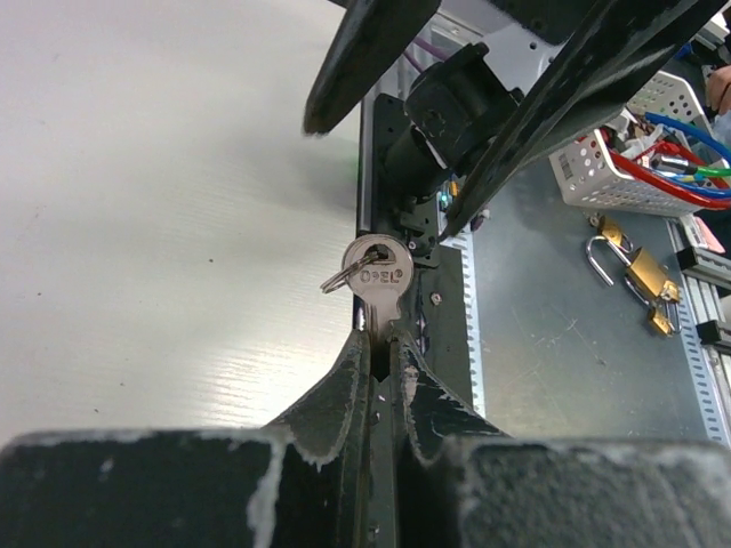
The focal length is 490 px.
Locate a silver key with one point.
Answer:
[378, 265]

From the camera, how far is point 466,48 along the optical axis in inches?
14.88

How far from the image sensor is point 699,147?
716mm

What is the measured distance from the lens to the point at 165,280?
362 millimetres

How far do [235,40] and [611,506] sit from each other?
52.9 cm

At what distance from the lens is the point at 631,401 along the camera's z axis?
1.739ft

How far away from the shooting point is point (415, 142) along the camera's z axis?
0.440m

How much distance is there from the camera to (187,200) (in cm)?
39.4

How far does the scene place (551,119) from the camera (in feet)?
0.334

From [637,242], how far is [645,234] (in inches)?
1.25

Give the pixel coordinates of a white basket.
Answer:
(639,160)

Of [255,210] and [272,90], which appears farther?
[272,90]

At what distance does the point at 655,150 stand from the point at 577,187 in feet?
0.547

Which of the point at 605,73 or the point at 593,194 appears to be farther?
the point at 593,194

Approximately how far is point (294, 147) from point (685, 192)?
44.3 cm

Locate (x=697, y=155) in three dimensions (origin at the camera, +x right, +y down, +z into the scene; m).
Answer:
(0.501, -0.179, 0.717)

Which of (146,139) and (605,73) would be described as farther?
(146,139)

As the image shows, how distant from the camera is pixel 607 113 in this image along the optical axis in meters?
0.141

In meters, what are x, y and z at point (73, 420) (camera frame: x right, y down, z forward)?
(-0.176, 0.089, 0.304)
